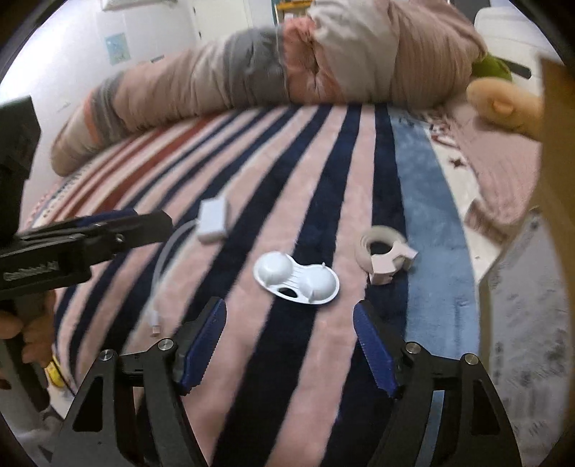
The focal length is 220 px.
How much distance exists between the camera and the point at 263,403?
0.11 metres

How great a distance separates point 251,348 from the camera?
0.433ft

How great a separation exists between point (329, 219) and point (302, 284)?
2.97 inches

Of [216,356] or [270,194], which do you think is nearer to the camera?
[216,356]

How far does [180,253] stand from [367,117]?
415 millimetres

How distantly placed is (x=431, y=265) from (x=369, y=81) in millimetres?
430

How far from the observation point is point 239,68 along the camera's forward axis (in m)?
0.38

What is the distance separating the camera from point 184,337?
77mm

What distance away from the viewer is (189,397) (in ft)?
0.36

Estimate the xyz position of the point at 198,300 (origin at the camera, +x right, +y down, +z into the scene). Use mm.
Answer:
(-69, 43, 159)

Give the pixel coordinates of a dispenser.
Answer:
(385,253)

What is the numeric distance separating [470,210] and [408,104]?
1.311 ft

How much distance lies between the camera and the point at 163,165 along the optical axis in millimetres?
338

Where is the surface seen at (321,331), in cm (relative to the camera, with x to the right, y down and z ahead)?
(2.3, 5.6, 13.6)

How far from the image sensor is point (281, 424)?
3.87 inches

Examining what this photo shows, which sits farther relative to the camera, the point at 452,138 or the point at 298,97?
the point at 298,97

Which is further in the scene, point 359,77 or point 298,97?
point 298,97

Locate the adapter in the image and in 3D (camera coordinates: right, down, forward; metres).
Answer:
(214, 219), at (-0.069, -0.024, 0.202)

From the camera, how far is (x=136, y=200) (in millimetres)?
273
